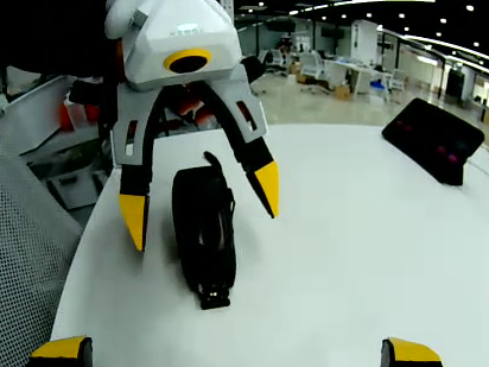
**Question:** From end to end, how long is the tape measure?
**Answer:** ~119 mm

